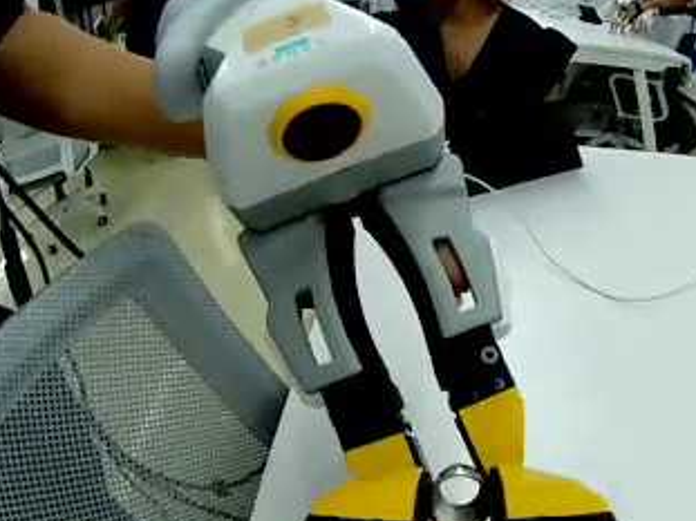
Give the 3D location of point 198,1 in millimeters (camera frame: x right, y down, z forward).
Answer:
(-51, -79, 127)

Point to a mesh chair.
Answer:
(77, 457)

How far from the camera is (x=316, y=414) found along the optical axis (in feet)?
1.076

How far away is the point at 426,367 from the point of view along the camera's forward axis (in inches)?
13.89

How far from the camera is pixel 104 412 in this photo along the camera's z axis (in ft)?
0.816

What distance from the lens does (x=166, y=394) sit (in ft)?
0.950

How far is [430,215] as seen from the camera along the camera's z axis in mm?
159

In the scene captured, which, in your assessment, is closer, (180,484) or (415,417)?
(180,484)

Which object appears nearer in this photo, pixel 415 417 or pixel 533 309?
pixel 415 417

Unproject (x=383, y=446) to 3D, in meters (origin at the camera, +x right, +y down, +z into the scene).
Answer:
(0.009, 0.058, 0.139)

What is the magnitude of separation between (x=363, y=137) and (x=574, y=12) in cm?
396.6

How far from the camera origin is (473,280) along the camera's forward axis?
0.492ft

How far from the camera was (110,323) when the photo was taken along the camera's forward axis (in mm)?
263

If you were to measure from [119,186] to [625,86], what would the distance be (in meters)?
3.081

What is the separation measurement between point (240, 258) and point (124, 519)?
1.817 metres

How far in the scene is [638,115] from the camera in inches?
77.22

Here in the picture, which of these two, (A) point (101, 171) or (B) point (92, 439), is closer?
(B) point (92, 439)

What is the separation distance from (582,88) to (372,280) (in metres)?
2.298
